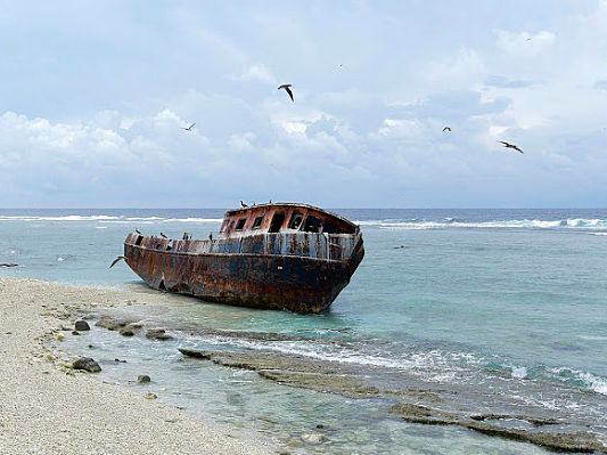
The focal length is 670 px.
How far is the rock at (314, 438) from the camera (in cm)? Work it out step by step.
Endpoints: (301, 438), (324, 438)
Actual size ≈ 30.1 cm
Size in pixels = 324 − 301 = 23 px
Distance = focal length × actual size / size in pixels = 670 × 30.1 / 23 = 876.8 cm
